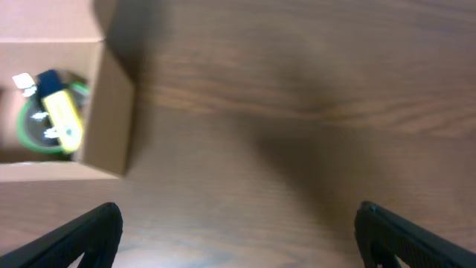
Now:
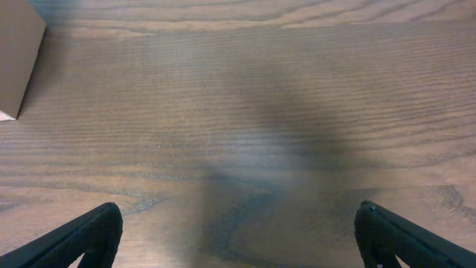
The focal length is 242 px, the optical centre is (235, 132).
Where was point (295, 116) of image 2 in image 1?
[319, 203]
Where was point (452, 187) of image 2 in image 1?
out of view
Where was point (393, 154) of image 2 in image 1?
hidden
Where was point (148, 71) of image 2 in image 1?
[216, 148]
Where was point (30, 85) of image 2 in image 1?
[128, 147]
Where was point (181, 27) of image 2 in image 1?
[242, 108]
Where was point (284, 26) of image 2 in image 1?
[320, 120]
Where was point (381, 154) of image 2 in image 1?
hidden
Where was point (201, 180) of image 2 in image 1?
[252, 243]
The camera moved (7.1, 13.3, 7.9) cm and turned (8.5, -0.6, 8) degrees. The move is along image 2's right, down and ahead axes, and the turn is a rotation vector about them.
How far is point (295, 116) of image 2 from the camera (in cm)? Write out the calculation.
In image 1: (319, 203)
Lens distortion: small
Without the rotation = (319, 203) rotated by (-8.5, 0.6, -8) degrees = (339, 231)
Parallax in y = 231 - 116 = 115 px
Pixels from centre = 231 - 132 = 99 px
Depth = (focal length * move down - pixels from centre * move ahead) / parallax = (242 * 13.3 - 99 * 7.9) / 115 = (3218.6 - 782.1) / 115 = 2436.5 / 115 = 21.2 cm
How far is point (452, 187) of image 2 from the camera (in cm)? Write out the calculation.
In image 1: out of view, so can't triangulate
Depth by eye ~ 17.8 cm
